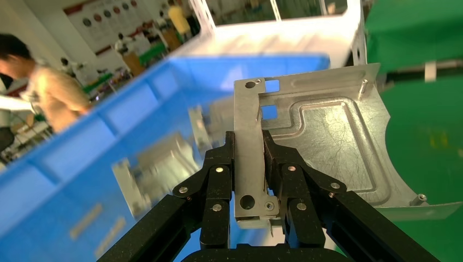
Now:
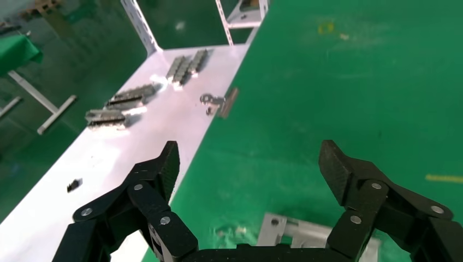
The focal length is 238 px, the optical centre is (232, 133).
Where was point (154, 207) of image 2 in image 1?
on the gripper
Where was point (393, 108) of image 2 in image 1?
out of view
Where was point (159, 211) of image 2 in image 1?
on the gripper
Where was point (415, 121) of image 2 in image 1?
out of view
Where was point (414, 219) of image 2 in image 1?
on the gripper
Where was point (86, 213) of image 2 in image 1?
on the gripper
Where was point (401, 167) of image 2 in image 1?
out of view
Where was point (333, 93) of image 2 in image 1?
out of view
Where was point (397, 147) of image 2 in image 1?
out of view
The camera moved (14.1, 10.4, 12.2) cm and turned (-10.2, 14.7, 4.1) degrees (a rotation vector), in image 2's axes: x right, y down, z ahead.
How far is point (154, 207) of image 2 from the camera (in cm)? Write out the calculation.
In image 1: it moves with the camera, so can't triangulate
Depth by eye ~ 9.8 cm
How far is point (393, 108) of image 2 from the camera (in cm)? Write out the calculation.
In image 1: out of view, so can't triangulate
Depth by eye ~ 34.2 cm
